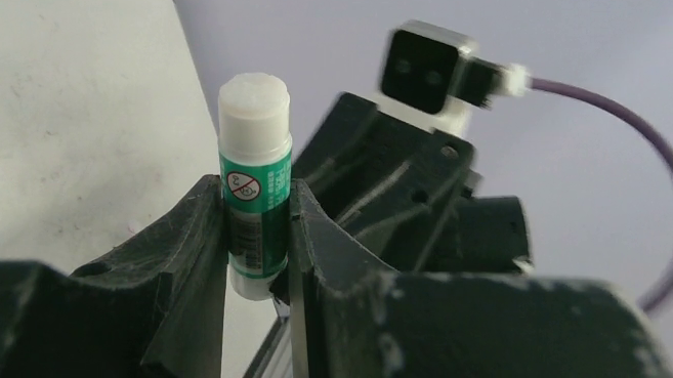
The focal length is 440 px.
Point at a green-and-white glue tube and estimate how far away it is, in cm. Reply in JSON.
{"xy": [254, 96], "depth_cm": 10.6}
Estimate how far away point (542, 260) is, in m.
0.71
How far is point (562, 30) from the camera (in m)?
0.61
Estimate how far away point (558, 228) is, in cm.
69.3
